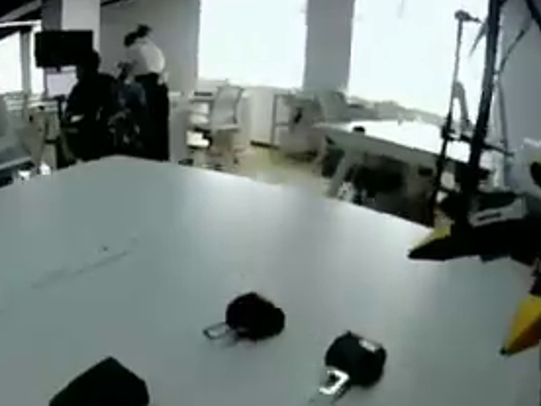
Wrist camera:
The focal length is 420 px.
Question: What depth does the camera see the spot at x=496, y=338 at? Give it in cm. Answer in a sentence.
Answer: It's 41.0 cm away.

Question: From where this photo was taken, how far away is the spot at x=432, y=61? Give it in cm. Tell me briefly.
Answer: Looks like 396.9 cm.

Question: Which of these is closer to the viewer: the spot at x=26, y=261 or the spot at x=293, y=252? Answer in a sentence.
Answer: The closer one is the spot at x=26, y=261.

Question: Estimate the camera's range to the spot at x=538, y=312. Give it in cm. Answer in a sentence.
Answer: The camera is 26.4 cm from the spot at x=538, y=312.

